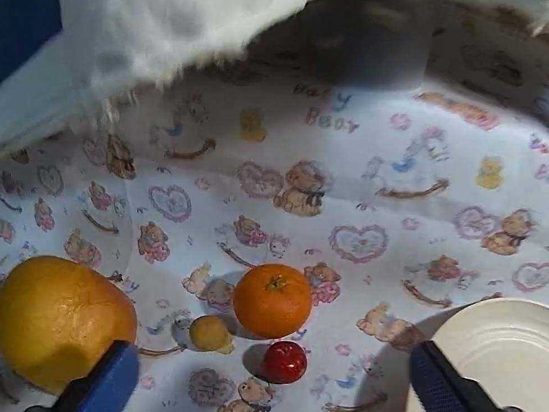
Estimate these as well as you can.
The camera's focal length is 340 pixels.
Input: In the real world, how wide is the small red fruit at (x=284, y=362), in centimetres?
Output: 2.6 centimetres.
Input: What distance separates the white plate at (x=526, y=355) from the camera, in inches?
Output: 7.4 inches.
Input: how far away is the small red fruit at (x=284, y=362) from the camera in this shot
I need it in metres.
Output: 0.192 metres.
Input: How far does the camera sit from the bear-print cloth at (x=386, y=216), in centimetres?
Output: 19.5 centimetres.
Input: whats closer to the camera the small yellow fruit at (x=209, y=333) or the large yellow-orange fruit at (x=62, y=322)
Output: The large yellow-orange fruit.
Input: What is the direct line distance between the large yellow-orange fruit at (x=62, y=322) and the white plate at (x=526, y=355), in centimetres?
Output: 29.2 centimetres.
